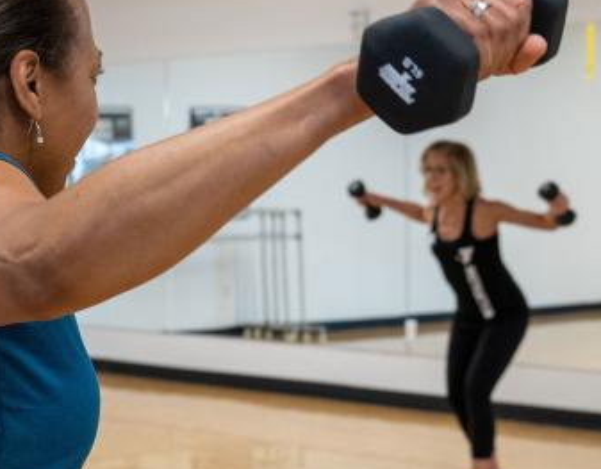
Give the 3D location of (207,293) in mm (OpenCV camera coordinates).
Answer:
(-639, 406, 11248)

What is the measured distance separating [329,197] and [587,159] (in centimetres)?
205

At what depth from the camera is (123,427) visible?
9.09m

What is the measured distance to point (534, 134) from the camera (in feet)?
30.9

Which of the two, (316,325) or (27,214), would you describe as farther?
(316,325)

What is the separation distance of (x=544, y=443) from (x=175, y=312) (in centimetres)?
371

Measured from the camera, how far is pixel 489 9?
1.10 m

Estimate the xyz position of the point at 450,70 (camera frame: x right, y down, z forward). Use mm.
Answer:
(95, -104, 1047)

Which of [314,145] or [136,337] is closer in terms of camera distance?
[314,145]

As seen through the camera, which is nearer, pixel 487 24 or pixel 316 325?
pixel 487 24

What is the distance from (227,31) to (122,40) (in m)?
1.12

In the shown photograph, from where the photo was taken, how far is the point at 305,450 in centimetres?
825

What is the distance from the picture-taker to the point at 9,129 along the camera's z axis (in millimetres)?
1308

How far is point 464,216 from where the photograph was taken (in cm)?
687

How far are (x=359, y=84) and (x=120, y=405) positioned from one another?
29.8 ft

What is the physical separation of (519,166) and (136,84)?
3.18m

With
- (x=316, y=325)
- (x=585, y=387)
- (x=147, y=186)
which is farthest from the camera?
(x=316, y=325)

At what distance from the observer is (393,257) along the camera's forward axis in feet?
33.1

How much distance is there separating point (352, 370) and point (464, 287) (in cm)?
335

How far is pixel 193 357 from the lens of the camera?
11.1 m

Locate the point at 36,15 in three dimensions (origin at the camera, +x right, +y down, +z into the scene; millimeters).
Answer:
(-210, -175, 1296)

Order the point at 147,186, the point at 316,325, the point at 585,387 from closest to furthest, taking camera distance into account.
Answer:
1. the point at 147,186
2. the point at 585,387
3. the point at 316,325

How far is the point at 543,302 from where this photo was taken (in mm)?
9457
